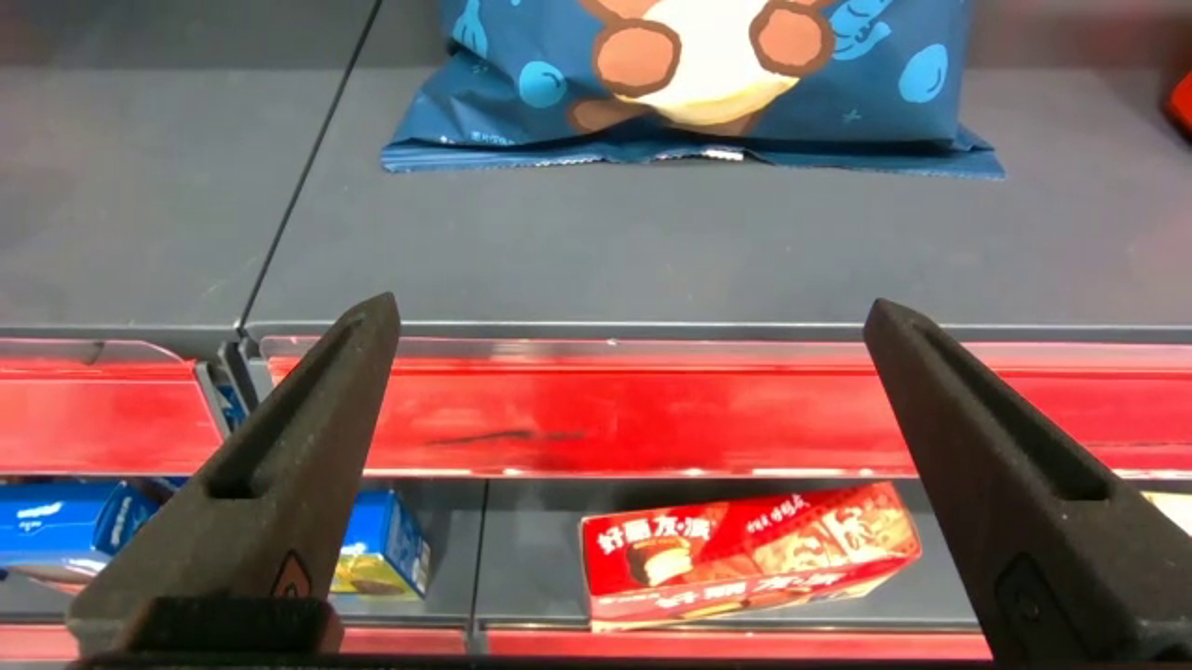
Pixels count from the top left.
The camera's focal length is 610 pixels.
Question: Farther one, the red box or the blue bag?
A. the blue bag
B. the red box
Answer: B.

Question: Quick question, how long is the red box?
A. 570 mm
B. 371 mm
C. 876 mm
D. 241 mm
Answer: D.

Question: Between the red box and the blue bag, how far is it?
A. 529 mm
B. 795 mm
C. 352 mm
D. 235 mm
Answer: C.

